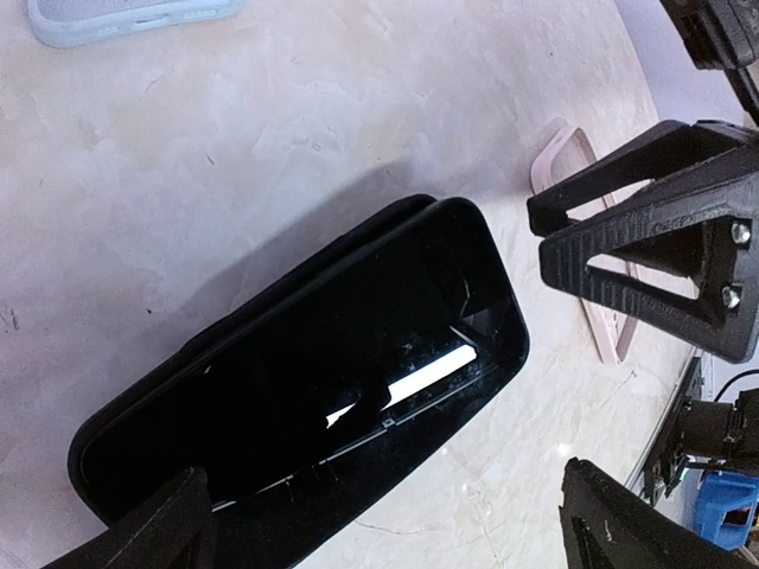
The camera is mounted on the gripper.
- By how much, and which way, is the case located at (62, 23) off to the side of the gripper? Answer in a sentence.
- Laterally, the case located at (62, 23) lies away from the gripper tips by 0.090 m left.
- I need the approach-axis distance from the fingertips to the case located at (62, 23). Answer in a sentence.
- The along-axis distance from the fingertips to the case located at (62, 23) works out to 0.039 m.
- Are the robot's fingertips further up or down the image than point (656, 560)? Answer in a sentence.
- The robot's fingertips are further up in the image.
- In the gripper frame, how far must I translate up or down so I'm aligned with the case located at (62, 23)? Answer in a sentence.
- In gripper coordinates, the vertical delta from the gripper's pointing axis to the case located at (62, 23) is 0.119 m up.
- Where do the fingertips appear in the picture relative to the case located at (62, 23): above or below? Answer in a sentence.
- The fingertips appear below the case located at (62, 23) in the picture.
